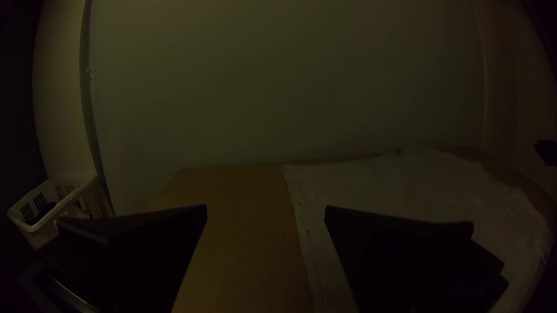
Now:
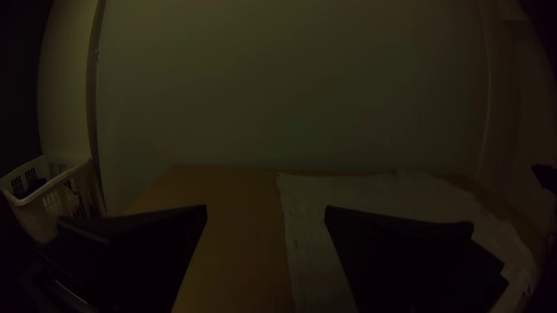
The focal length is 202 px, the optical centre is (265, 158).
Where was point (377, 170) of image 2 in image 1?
[382, 150]
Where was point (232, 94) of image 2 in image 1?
[228, 93]
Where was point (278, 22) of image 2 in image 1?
[263, 16]
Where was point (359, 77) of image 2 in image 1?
[352, 60]
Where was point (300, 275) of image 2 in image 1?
[315, 265]
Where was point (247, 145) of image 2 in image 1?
[249, 142]
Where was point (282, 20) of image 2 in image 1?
[268, 13]
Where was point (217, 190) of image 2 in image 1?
[225, 190]
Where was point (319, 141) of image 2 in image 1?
[320, 129]
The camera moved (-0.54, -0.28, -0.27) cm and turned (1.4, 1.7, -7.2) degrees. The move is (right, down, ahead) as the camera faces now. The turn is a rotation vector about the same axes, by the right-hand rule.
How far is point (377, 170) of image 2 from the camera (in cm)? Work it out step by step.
Same point in image 1: (382, 150)
Lens distortion: too large to triangulate
Depth ≈ 61.2 cm
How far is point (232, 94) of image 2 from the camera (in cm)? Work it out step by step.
Same point in image 1: (228, 93)
Lens distortion: small
Without the rotation = (228, 93) rotated by (-1.4, -1.7, 7.2) degrees = (230, 94)
Shift in x = 230 - 232 = -2 px, too small to triangulate
Depth ≈ 52.5 cm
